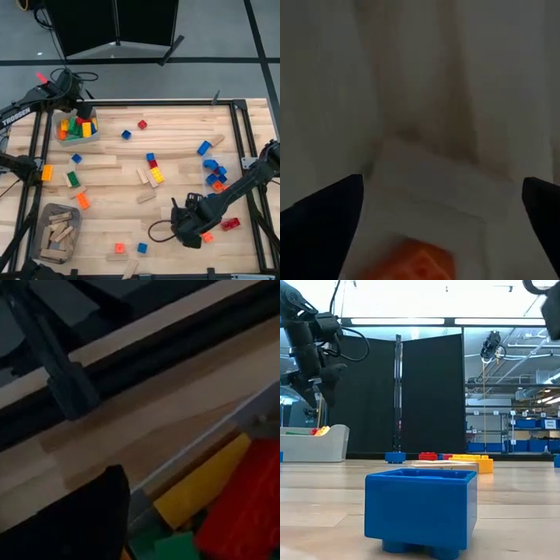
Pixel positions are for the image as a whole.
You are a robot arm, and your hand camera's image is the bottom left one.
Range to the spot at pixel 219,436?
=> 19.2 cm
Roughly how far is the red brick located at 256,508 from the spot at pixel 173,385 in the actual scene?
=> 11.1 cm
How far off is the spot at pixel 173,385 from whoever took this picture?
=> 25.2 cm
Is the red brick located at 256,508 more than 12 cm from where the picture was taken?
=> yes
Now find how far the spot at pixel 174,364 is from the spot at pixel 251,552.
=> 13.1 cm
